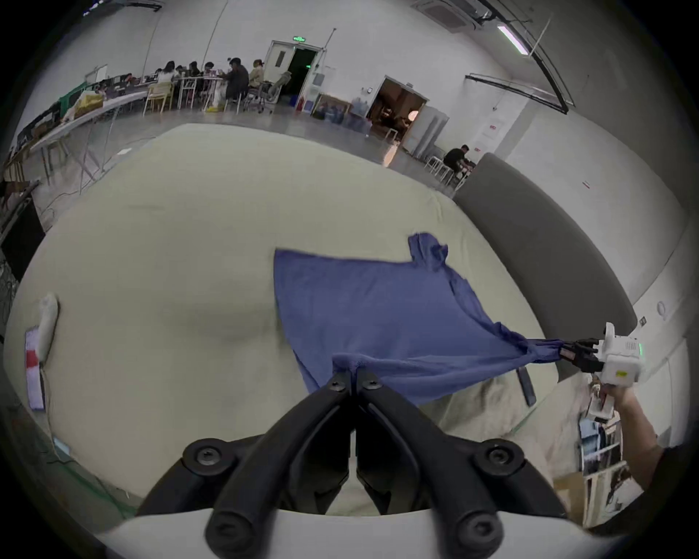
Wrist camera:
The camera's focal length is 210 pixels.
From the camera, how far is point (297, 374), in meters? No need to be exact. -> 0.28 meters
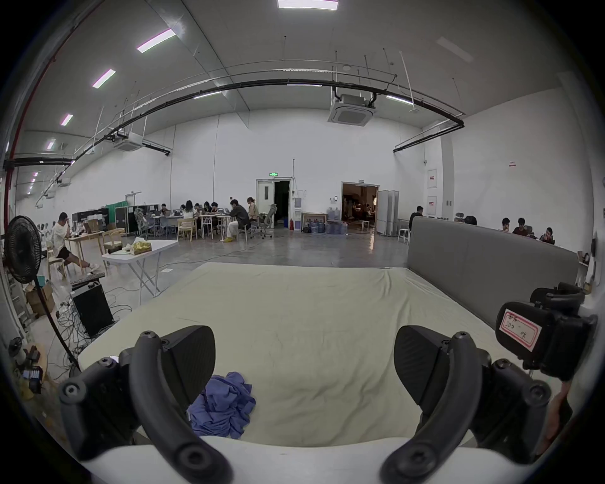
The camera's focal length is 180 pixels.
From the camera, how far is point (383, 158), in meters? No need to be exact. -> 6.80 meters
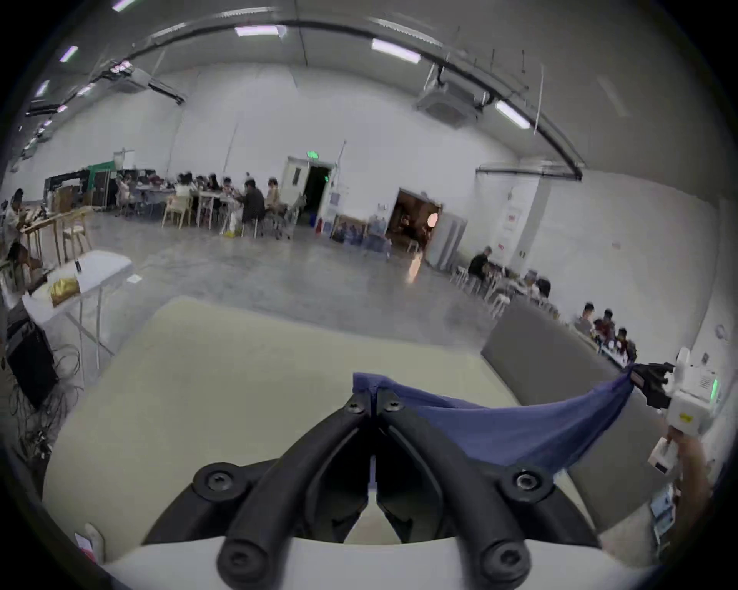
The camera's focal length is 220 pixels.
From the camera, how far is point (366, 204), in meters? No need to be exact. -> 6.24 meters
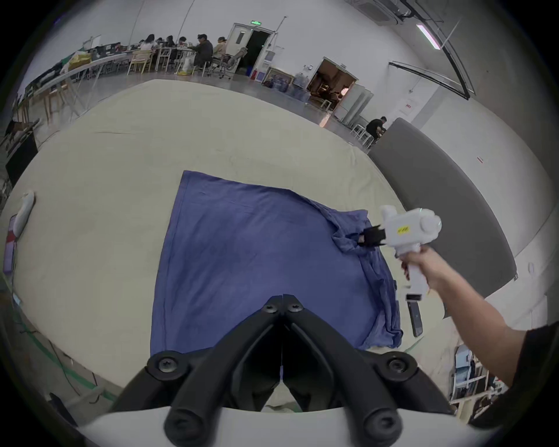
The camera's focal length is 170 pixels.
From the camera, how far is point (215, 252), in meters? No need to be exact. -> 0.27 meters
